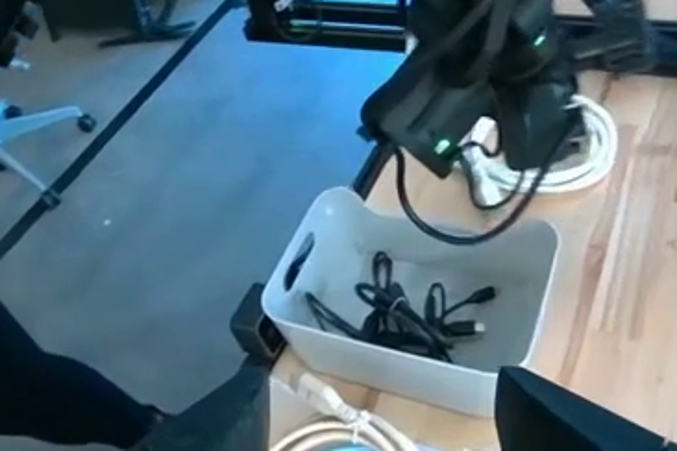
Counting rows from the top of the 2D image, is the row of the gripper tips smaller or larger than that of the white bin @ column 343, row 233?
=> larger
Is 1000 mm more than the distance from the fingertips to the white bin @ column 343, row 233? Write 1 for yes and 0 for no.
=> 1
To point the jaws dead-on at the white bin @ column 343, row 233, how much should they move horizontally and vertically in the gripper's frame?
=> 4 mm left, then 85 mm down
